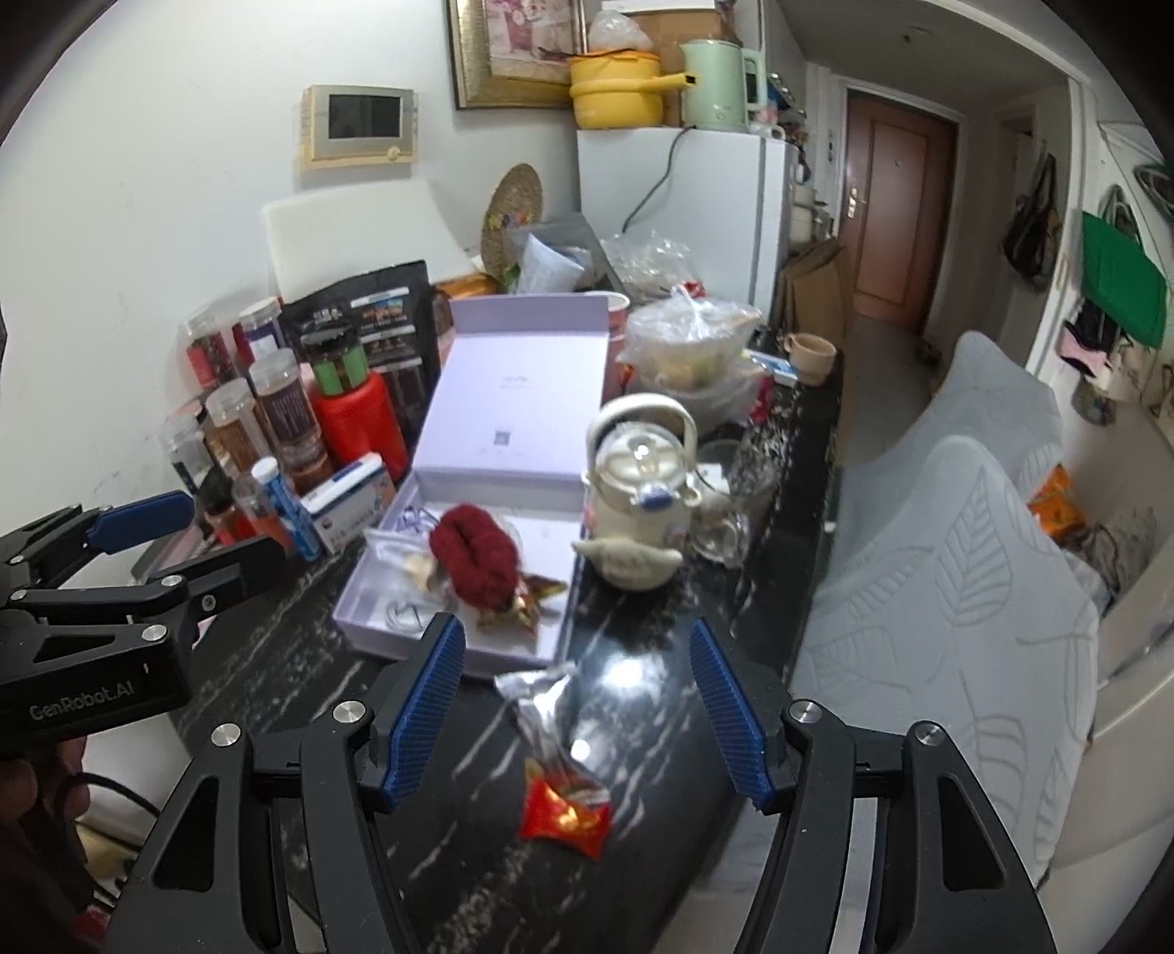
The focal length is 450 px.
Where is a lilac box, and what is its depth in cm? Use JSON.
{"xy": [515, 405], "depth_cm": 54.7}
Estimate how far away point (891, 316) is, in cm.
289.3
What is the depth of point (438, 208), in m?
0.721
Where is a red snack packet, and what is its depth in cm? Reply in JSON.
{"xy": [548, 816], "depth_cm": 28.0}
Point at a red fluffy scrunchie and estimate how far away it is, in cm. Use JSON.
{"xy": [478, 555], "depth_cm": 38.0}
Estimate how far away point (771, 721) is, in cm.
7.5
